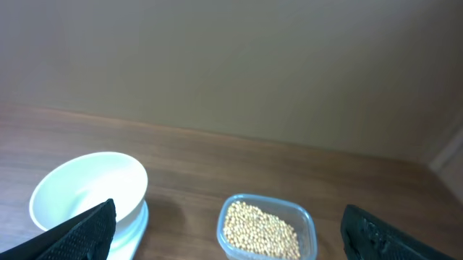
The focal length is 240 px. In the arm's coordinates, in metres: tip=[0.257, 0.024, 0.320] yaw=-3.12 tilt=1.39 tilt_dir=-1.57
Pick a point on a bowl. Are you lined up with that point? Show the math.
Bowl: at (100, 176)
Spot straight below the gripper: below the picture
Offset right in the picture ≈ -0.222 m
Offset up in the picture ≈ 0.257 m
Picture right, in the arm's axes = (cos(yaw), sin(yaw)) = (cos(-3.12), sin(-3.12)) = (-1.000, -0.022)
Picture up, in the arm's axes = (-sin(yaw), cos(yaw)) = (0.022, -1.000)
Move = offset right × picture right + offset up × picture up = -0.222 × (-1.000, -0.022) + 0.257 × (0.022, -1.000) = (0.228, -0.252) m
Target = tip + move = (0.257, 0.024) + (0.228, -0.252) = (0.485, -0.228) m
Length of the move = √(0.228² + (-0.252)²) = 0.340 m
Lined up (within 0.02 m)? 0.340 ≥ 0.02, so no
